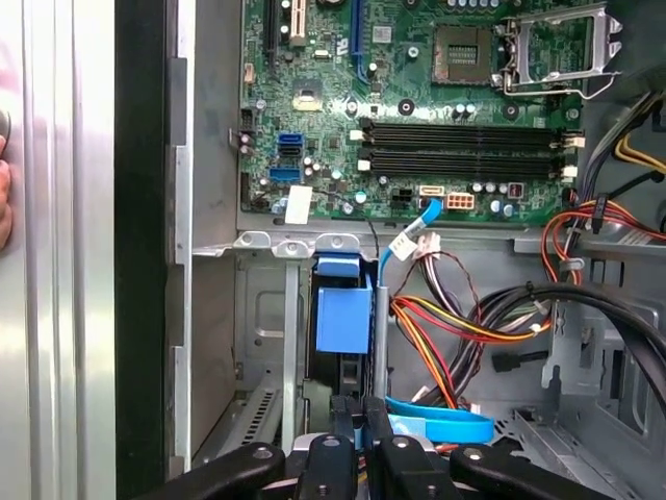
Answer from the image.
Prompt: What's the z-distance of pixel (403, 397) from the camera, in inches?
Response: 12.7

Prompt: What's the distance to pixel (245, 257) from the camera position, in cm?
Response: 32.1

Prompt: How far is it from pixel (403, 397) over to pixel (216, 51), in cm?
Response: 27.7

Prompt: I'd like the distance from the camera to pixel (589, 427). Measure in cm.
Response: 27.1

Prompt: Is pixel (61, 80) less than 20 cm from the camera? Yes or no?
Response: no

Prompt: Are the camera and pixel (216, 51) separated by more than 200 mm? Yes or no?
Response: yes

